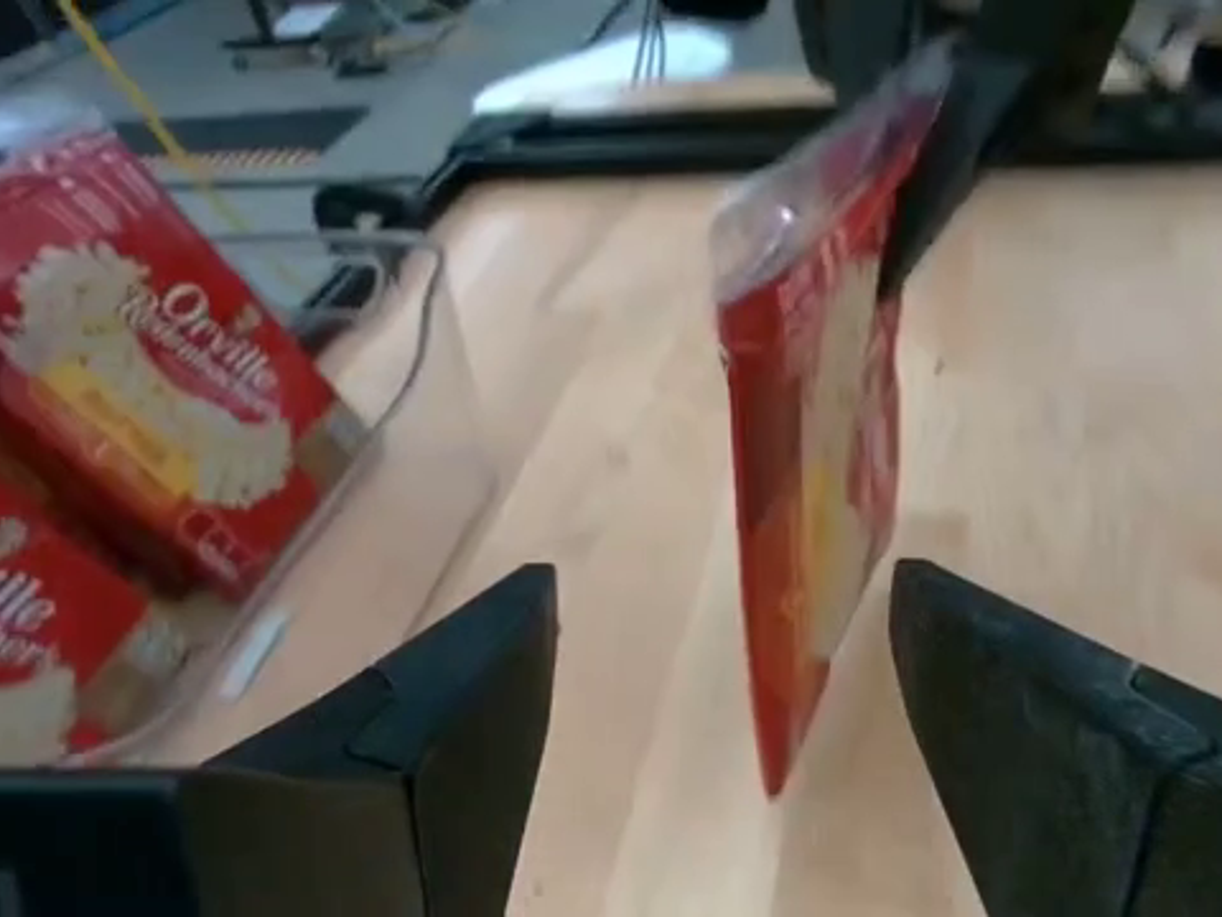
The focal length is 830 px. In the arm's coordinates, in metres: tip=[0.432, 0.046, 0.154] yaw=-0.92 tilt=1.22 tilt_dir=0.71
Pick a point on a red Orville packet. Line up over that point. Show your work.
Red Orville packet: pixel (16, 243)
Going straight down, the gripper lands: below the picture
Gap right in the picture ≈ -0.231 m
Gap up in the picture ≈ 0.190 m
Picture right, in the arm's axes = (cos(yaw), sin(yaw)) = (cos(-0.92), sin(-0.92)) = (0.606, -0.796)
Picture up, in the arm's axes = (-sin(yaw), cos(yaw)) = (0.796, 0.606)
Move = gap right * picture right + gap up * picture up = -0.231 * (0.606, -0.796) + 0.190 * (0.796, 0.606) = (0.011, 0.299) m
Target = tip + move = (0.432, 0.046) + (0.011, 0.299) = (0.443, 0.345) m
Distance to move = sqrt(0.011^2 + 0.299^2) = 0.299 m
Lined up before moving (within 0.02 m)? 0.299 >= 0.02, so no
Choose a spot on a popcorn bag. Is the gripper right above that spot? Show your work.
Popcorn bag: pixel (11, 658)
Going straight down, the gripper lands: below the picture
Gap right in the picture ≈ -0.226 m
Gap up in the picture ≈ 0.083 m
Picture right, in the arm's axes = (cos(yaw), sin(yaw)) = (cos(-0.92), sin(-0.92)) = (0.606, -0.796)
Picture up, in the arm's axes = (-sin(yaw), cos(yaw)) = (0.796, 0.606)
Move = gap right * picture right + gap up * picture up = -0.226 * (0.606, -0.796) + 0.083 * (0.796, 0.606) = (-0.071, 0.230) m
Target = tip + move = (0.432, 0.046) + (-0.071, 0.230) = (0.361, 0.276) m
Distance to move = sqrt((-0.071)^2 + 0.230^2) = 0.241 m
Lined up (within 0.02 m)? 0.241 >= 0.02, so no
